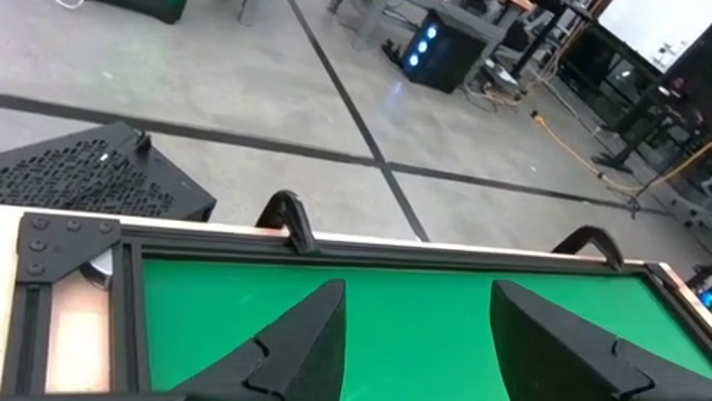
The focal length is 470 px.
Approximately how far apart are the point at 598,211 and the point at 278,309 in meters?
3.496

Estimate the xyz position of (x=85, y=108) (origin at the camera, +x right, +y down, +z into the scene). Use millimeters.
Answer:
(-963, -325, 1713)

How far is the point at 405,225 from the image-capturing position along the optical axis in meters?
2.093

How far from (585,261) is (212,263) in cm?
60.1

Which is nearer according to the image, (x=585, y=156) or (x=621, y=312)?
(x=621, y=312)

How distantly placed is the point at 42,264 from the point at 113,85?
1.798 m

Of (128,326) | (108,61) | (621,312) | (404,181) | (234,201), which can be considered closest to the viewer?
(128,326)

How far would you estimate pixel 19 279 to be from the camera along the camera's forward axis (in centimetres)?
29.8

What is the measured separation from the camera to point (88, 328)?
0.316 metres

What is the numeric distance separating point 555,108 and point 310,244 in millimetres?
5080

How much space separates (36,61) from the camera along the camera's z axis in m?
1.781

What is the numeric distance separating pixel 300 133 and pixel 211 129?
17.45 inches

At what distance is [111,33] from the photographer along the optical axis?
2.121 m

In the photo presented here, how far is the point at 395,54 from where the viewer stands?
351.8cm

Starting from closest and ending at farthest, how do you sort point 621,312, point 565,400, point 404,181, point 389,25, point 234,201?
1. point 565,400
2. point 621,312
3. point 234,201
4. point 404,181
5. point 389,25

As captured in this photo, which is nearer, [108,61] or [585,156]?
[108,61]

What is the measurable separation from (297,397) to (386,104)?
2955mm

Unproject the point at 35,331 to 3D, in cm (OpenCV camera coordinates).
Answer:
(-19.5, 8.0, 28.7)

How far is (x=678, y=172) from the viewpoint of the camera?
422.1 centimetres

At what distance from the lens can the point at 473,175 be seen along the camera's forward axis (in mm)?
2796

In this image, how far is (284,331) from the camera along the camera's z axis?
3.04 inches

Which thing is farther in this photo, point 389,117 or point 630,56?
point 630,56

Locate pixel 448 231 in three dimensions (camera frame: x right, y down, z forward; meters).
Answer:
(0.447, 0.149, 2.214)
